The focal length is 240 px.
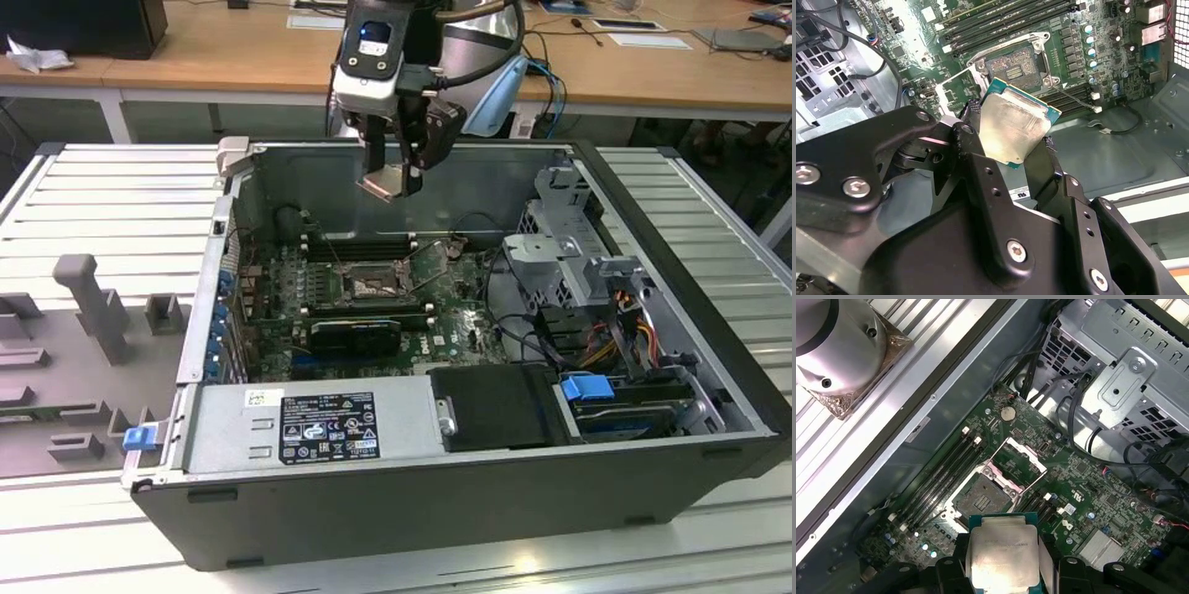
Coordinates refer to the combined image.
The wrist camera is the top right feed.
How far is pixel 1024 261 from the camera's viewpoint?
6.1 cm

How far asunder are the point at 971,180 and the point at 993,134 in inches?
2.76

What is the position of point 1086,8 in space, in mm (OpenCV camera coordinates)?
(102, -148, 259)

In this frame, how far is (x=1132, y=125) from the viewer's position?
289 millimetres

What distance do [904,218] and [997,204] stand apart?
0.850 feet

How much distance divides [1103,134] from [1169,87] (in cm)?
8.2

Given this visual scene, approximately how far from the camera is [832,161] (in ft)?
0.211

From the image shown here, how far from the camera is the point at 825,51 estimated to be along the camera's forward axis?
29.0cm

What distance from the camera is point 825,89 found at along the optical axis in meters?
0.275

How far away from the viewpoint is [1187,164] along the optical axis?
0.713 feet

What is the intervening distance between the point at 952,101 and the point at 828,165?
0.887ft

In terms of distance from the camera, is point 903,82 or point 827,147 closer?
point 827,147

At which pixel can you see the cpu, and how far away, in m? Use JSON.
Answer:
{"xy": [1014, 126], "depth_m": 0.145}

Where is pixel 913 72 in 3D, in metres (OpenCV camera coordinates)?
(-0.096, -0.093, 0.303)

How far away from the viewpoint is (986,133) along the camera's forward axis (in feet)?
0.484

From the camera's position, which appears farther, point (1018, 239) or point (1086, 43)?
point (1086, 43)

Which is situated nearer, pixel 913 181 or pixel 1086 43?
pixel 1086 43

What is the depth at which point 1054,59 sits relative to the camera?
11.43 inches
